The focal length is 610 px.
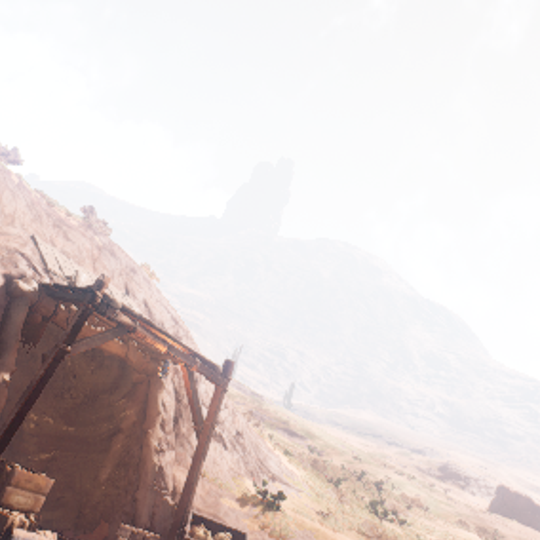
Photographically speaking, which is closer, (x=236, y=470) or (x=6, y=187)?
(x=6, y=187)

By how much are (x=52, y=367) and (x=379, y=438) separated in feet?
229

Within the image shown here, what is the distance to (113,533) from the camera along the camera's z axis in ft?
53.3

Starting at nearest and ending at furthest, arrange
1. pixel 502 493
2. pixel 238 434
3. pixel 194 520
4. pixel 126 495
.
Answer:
pixel 194 520
pixel 126 495
pixel 238 434
pixel 502 493

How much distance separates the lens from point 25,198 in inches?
709

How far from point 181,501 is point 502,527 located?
34832mm

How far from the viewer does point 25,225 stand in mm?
16865

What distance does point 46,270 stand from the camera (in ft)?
50.1

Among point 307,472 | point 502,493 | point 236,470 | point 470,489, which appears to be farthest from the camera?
point 470,489

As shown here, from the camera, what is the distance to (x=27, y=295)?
14.4m

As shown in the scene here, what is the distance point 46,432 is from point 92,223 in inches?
257

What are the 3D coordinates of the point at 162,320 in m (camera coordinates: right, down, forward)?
(-3.42, 1.36, 20.60)

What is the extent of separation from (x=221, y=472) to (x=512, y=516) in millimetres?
44707

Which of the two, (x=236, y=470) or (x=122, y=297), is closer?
(x=122, y=297)

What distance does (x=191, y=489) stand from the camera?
52.3ft

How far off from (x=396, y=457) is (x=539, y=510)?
15.0 metres

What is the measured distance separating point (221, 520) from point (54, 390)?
6.41 metres

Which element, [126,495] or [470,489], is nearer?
[126,495]

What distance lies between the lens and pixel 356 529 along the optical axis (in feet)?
68.6

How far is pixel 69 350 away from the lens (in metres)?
12.7

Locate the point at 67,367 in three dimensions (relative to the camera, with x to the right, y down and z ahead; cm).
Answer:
(-580, 255, 1882)

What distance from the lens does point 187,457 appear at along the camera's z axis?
60.2 ft

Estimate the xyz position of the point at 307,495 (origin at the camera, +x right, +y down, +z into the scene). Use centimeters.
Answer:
(126, 686, 2149)
